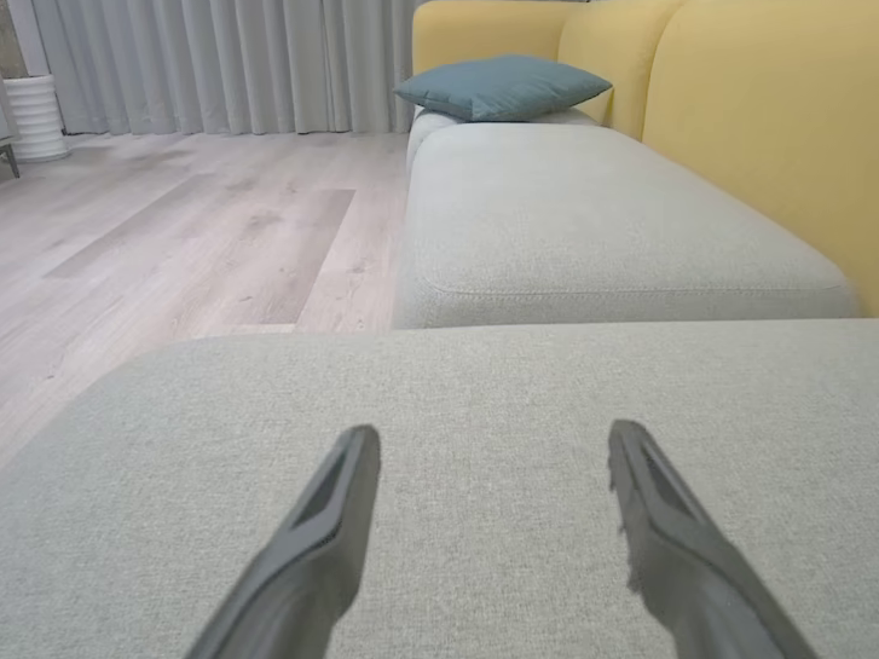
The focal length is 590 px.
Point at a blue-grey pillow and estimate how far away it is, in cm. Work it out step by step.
Location: (509, 87)
Opposite edges: (397, 88), (607, 88)
Apparent span = 607 - 397 = 210 px
Actual span ≈ 63.0 cm
Depth = focal length · actual span / apparent span = 590 · 63.0 / 210 = 177.0 cm
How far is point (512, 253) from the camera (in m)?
0.701
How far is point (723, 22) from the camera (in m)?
1.144
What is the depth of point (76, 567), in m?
0.274
